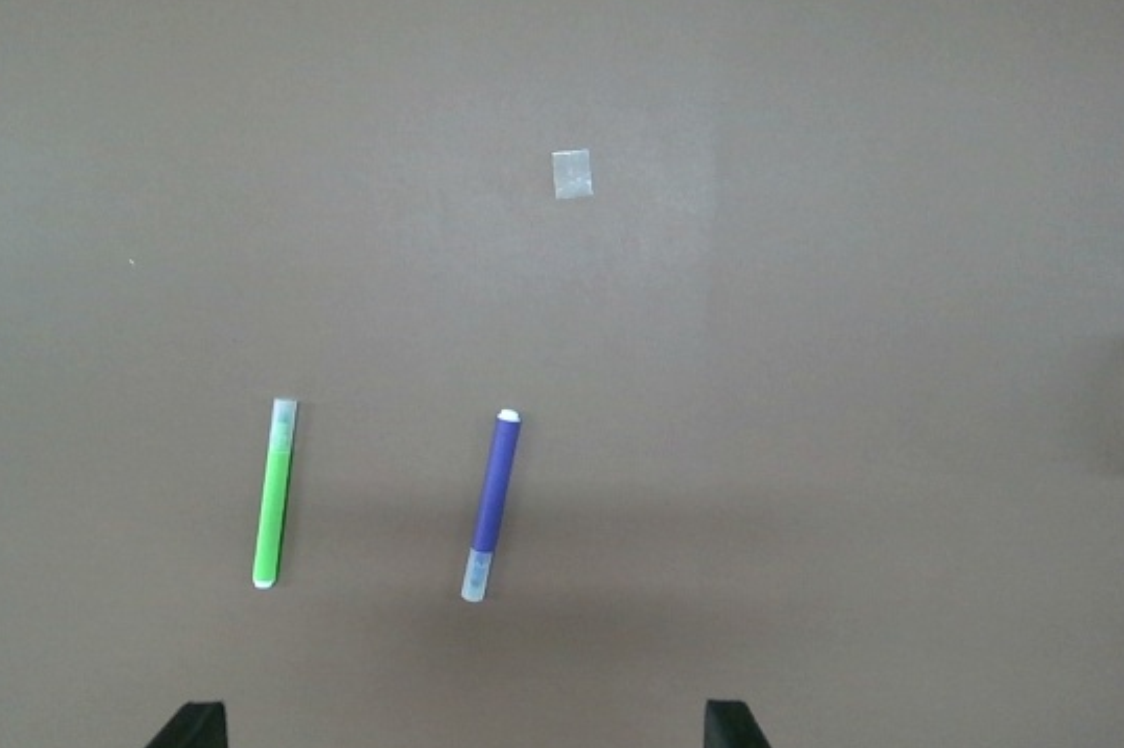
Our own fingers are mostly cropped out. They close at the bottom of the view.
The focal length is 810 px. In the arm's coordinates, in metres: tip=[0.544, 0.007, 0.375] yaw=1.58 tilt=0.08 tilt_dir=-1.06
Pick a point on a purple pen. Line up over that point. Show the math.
Purple pen: at (508, 421)
Where the gripper would land: (545, 433)
Offset right in the image ~ -0.024 m
Offset up in the image ~ 0.009 m
Image right, in the arm's axes = (cos(yaw), sin(yaw)) = (cos(1.58), sin(1.58)) = (-0.009, 1.000)
Image up, in the arm's axes = (-sin(yaw), cos(yaw)) = (-1.000, -0.009)
Move = offset right * image right + offset up * image up = -0.024 * (-0.009, 1.000) + 0.009 * (-1.000, -0.009) = (-0.009, -0.024) m
Goal = tip + move = (0.544, 0.007) + (-0.009, -0.024) = (0.535, -0.017) m
Distance to move = sqrt((-0.009)**2 + (-0.024)**2) = 0.026 m
Lined up already (within 0.02 m)? 0.026 >= 0.02, so no
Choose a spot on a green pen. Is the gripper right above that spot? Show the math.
Green pen: at (287, 410)
Where the gripper would land: (545, 433)
Offset right in the image ~ -0.175 m
Offset up in the image ~ 0.019 m
Image right, in the arm's axes = (cos(yaw), sin(yaw)) = (cos(1.58), sin(1.58)) = (-0.009, 1.000)
Image up, in the arm's axes = (-sin(yaw), cos(yaw)) = (-1.000, -0.009)
Move = offset right * image right + offset up * image up = -0.175 * (-0.009, 1.000) + 0.019 * (-1.000, -0.009) = (-0.017, -0.175) m
Goal = tip + move = (0.544, 0.007) + (-0.017, -0.175) = (0.527, -0.168) m
Distance to move = sqrt((-0.017)**2 + (-0.175)**2) = 0.176 m
Lined up (within 0.02 m)? 0.176 >= 0.02, so no
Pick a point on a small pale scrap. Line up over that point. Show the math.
Small pale scrap: at (569, 164)
Where the gripper would land: (545, 433)
Offset right in the image ~ 0.019 m
Offset up in the image ~ 0.176 m
Image right, in the arm's axes = (cos(yaw), sin(yaw)) = (cos(1.58), sin(1.58)) = (-0.009, 1.000)
Image up, in the arm's axes = (-sin(yaw), cos(yaw)) = (-1.000, -0.009)
Move = offset right * image right + offset up * image up = 0.019 * (-0.009, 1.000) + 0.176 * (-1.000, -0.009) = (-0.176, 0.017) m
Goal = tip + move = (0.544, 0.007) + (-0.176, 0.017) = (0.368, 0.024) m
Distance to move = sqrt((-0.176)**2 + 0.017**2) = 0.177 m
Lined up already (within 0.02 m)? 0.177 >= 0.02, so no
